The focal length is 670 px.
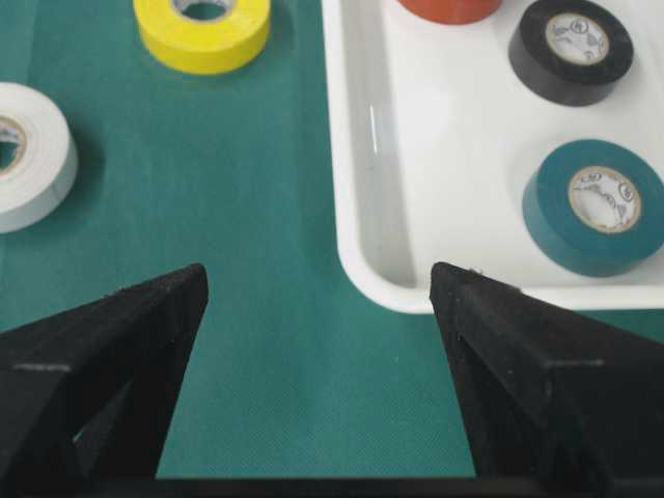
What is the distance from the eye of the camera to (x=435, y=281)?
14.8 cm

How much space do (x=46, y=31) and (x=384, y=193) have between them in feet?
0.676

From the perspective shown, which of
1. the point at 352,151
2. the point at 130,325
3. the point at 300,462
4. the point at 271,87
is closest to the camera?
the point at 130,325

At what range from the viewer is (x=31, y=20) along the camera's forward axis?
1.215 feet

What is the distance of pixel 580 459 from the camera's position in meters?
0.081

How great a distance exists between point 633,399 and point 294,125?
0.296m

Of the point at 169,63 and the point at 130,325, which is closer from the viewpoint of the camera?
the point at 130,325

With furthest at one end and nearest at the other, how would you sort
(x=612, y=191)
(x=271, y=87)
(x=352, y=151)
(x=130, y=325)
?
(x=271, y=87), (x=612, y=191), (x=352, y=151), (x=130, y=325)

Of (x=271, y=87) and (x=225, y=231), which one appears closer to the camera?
(x=225, y=231)

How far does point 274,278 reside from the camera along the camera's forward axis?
1.046 feet

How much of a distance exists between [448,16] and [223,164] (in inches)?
6.36

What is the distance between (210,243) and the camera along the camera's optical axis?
0.324m

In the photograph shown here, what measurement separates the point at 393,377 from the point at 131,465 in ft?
0.650

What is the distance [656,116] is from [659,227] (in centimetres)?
9.1

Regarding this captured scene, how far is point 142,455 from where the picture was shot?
119mm

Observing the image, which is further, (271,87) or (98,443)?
(271,87)

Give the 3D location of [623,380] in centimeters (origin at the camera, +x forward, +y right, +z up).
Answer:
(8.4, 3.7, -1.5)

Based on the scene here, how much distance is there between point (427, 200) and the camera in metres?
0.345

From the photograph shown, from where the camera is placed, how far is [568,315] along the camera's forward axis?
0.111 m

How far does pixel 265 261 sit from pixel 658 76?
0.260 m

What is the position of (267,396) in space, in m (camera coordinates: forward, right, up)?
(0.294, -0.026, -0.060)

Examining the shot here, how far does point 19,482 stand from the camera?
78mm

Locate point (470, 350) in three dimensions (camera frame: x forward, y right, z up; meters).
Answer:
(0.130, 0.028, -0.017)
